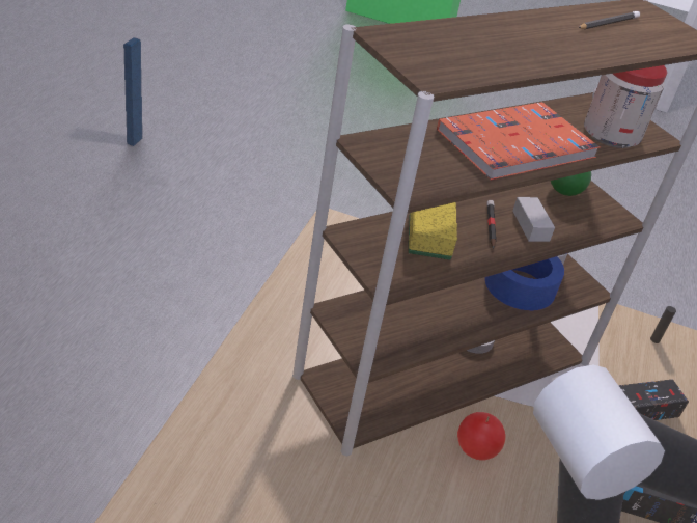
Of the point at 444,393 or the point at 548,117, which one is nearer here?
the point at 548,117

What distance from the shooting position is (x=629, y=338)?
1.480 m

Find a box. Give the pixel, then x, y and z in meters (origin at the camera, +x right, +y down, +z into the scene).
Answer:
(533, 219), at (0.258, -0.059, 1.155)

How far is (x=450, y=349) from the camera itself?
46.29 inches

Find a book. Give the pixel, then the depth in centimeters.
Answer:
[517, 139], 105.2 centimeters

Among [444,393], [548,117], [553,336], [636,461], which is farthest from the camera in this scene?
[553,336]

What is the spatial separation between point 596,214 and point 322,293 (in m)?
0.489

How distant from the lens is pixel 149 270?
8.764 ft

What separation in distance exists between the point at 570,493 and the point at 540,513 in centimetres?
55.6

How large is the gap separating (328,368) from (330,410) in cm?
8.4

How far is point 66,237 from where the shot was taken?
273.8cm

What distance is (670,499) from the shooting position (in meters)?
1.151

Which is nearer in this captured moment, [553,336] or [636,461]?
[636,461]

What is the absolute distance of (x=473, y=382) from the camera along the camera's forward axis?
4.363 ft

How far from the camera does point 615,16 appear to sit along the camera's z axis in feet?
3.475

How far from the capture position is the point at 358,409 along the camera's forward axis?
3.708 ft

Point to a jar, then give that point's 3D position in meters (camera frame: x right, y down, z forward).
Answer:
(624, 106), at (0.355, -0.199, 1.062)

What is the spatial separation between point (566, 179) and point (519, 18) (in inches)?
11.34

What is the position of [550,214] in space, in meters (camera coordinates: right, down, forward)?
(0.297, -0.069, 1.218)

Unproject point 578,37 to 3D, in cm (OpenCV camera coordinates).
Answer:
(27.9, -27.2, 100.7)
